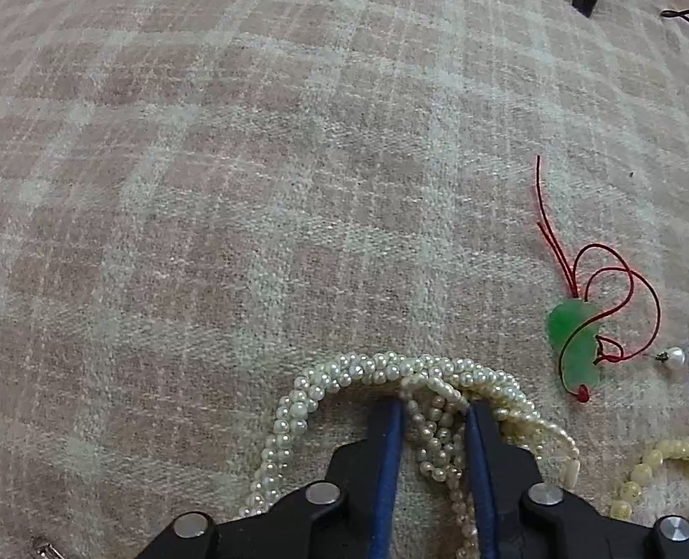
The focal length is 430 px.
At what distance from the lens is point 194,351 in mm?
115

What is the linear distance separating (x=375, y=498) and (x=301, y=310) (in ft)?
0.199

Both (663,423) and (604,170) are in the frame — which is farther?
(604,170)

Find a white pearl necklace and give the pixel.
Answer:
[317, 393]

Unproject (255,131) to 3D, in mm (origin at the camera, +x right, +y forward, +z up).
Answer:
(-32, 141, 51)

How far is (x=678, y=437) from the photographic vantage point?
11.7cm

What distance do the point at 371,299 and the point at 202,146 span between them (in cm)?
7.7

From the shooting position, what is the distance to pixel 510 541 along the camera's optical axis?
61 mm

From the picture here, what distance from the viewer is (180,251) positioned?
0.124 metres

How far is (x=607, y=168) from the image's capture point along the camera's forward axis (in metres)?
0.154

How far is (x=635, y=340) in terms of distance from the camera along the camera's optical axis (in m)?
0.128

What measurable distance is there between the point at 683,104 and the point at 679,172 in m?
0.069

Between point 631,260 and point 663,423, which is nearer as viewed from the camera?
point 663,423

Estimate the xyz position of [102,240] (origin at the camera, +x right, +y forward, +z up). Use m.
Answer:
(-0.078, 0.122, 0.013)

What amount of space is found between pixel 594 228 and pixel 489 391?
7.9 cm

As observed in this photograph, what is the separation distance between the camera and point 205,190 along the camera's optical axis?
132 millimetres

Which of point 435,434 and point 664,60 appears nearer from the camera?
point 435,434

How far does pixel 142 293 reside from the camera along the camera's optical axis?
0.390ft
